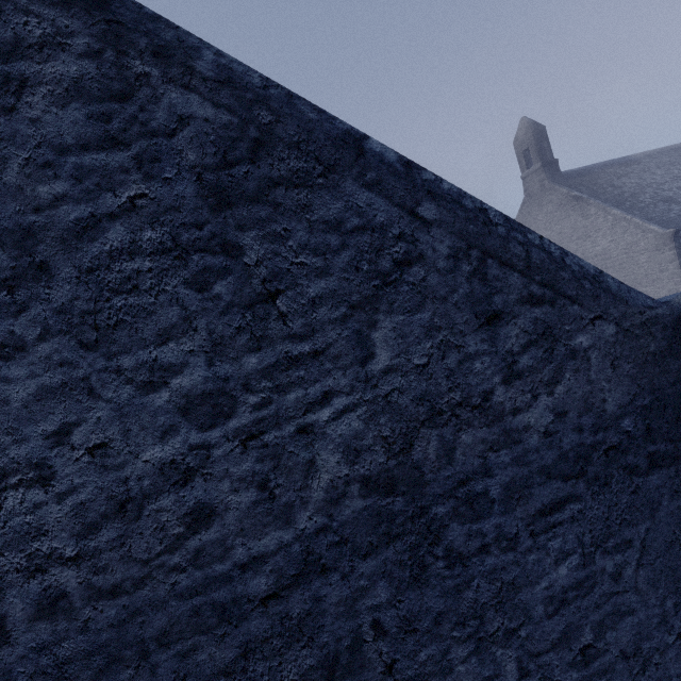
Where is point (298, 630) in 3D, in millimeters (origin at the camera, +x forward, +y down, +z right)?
(1575, 1341, -194)

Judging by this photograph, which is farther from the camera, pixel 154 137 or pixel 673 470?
pixel 673 470

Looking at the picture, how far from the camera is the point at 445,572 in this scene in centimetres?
170

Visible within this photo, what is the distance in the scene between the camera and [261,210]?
1.54 m

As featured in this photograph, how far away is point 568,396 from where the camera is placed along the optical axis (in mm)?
1814

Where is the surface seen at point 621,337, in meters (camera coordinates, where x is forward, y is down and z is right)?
(1.87, -0.01, 1.55)

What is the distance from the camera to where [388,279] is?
164cm

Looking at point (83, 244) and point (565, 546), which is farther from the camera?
point (565, 546)

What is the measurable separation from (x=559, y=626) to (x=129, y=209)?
295 centimetres

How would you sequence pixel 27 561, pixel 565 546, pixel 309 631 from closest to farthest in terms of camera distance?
pixel 27 561
pixel 309 631
pixel 565 546

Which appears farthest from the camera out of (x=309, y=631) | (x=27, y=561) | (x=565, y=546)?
(x=565, y=546)

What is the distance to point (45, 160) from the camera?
140 cm

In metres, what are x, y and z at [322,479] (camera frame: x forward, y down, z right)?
(1.59, 0.65, -0.08)

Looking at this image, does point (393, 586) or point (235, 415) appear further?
point (393, 586)

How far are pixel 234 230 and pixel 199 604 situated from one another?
166 cm

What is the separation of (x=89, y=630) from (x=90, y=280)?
146 centimetres

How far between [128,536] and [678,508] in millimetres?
2877

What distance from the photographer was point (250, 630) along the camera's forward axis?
154 centimetres

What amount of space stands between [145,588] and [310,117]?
2260mm

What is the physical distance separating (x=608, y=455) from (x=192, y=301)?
229 centimetres

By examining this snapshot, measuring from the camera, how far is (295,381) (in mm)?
1563

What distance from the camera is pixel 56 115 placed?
141 centimetres

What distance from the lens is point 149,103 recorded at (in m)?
1.47
